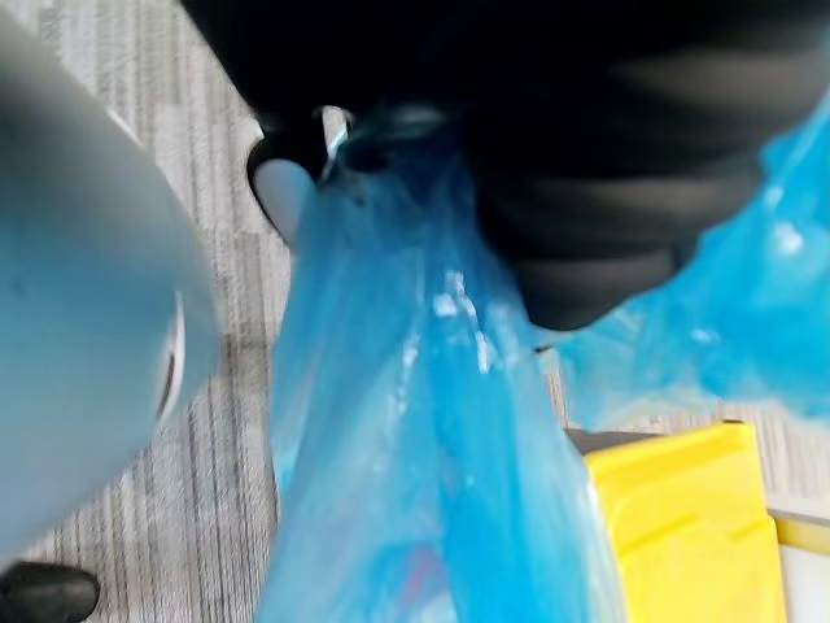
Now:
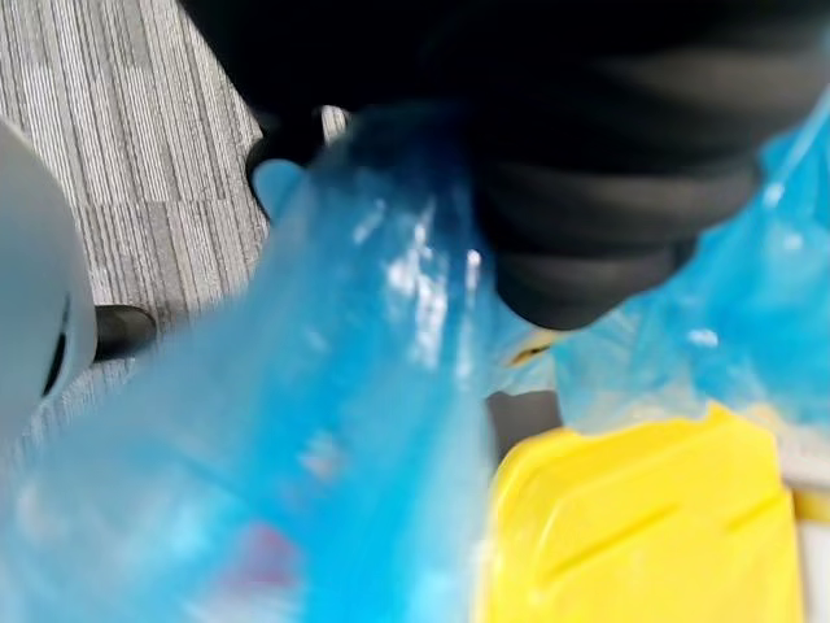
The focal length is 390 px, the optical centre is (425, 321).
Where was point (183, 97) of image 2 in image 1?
hidden
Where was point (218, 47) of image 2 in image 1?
on the gripper
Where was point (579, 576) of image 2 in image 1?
[635, 556]
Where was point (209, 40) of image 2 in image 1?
on the gripper
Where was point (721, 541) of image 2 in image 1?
[727, 549]
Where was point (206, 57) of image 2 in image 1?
hidden
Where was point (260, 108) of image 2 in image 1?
on the gripper
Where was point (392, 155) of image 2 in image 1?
on the gripper
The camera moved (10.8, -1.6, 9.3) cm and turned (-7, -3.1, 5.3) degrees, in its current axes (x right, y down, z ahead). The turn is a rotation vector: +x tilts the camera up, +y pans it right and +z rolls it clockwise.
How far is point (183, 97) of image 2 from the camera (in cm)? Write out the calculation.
In image 1: hidden, so can't triangulate
Depth ≈ 55.0 cm
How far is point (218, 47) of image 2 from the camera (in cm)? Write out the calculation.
In image 1: it moves with the camera, so can't triangulate
Depth ≈ 6.2 cm
